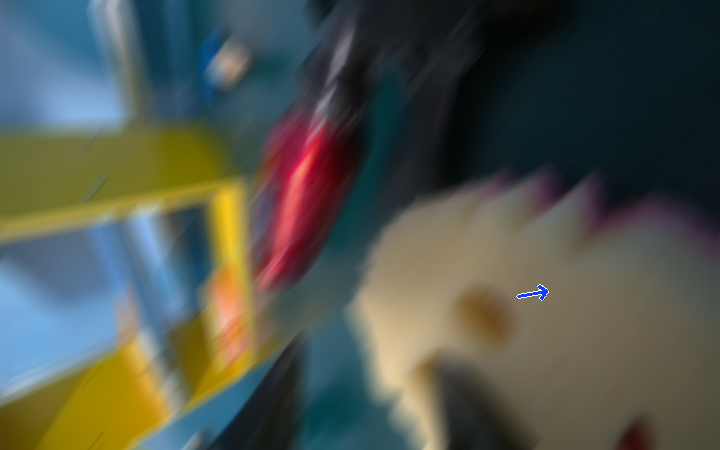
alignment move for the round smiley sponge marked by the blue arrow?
Right by 47 mm, up by 41 mm
